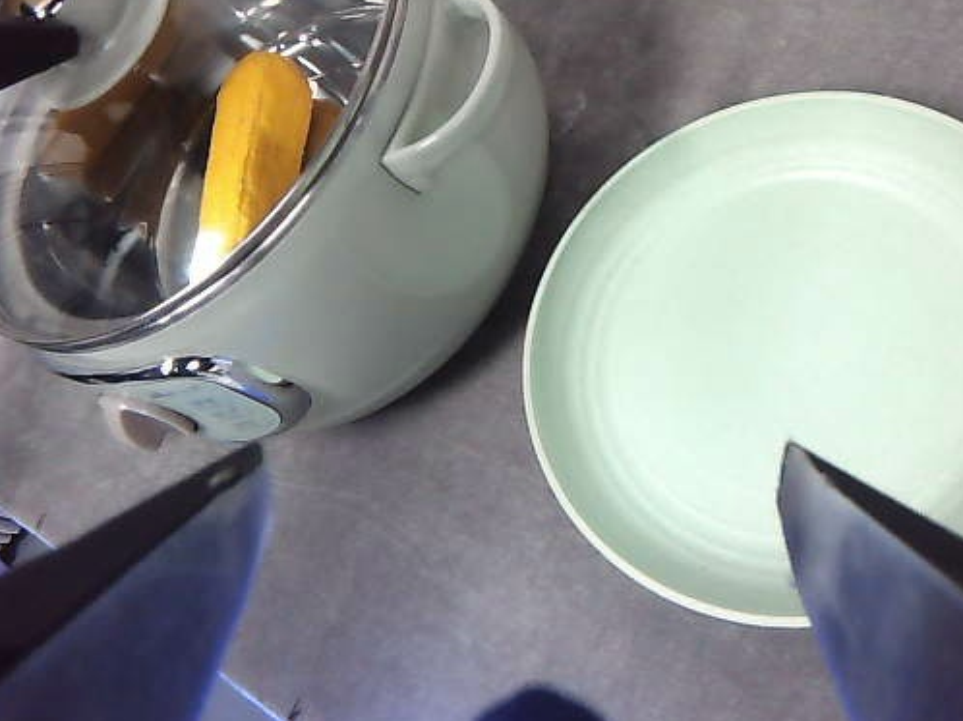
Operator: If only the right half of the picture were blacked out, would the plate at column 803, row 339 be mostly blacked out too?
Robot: yes
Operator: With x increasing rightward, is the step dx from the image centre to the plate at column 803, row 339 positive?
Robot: yes
